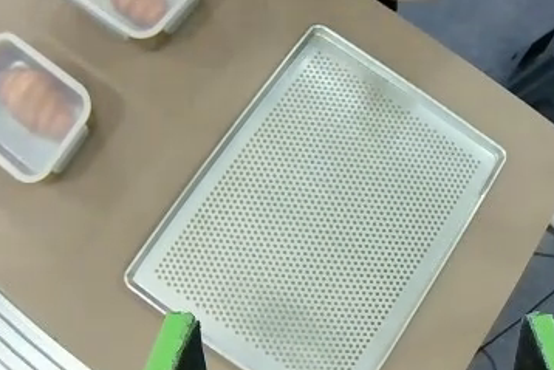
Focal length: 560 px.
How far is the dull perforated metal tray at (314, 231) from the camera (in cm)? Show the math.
Actual size ≈ 40.7 cm
Edges: (227, 357), (413, 86)
Apparent size = sqrt((413 - 227)^2 + (357 - 86)^2) = 329 px
Depth = focal length * actual size / apparent size = 560 * 40.7 / 329 = 69.3 cm
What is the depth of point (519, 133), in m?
0.73
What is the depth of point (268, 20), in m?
0.71
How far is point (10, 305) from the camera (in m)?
0.70
